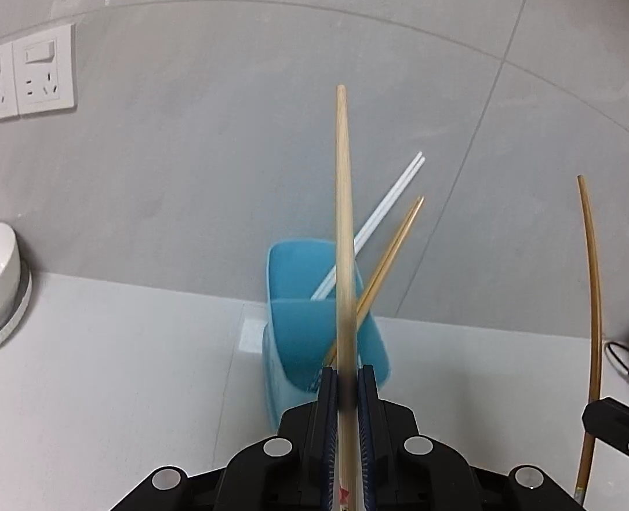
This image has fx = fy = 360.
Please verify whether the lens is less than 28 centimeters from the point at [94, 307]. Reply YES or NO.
NO.
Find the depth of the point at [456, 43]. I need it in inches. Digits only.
9.2
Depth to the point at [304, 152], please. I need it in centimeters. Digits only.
30.7
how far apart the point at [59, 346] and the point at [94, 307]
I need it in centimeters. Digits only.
7.0
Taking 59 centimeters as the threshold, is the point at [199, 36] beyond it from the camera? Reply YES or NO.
NO.
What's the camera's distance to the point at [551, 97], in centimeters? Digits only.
24.9
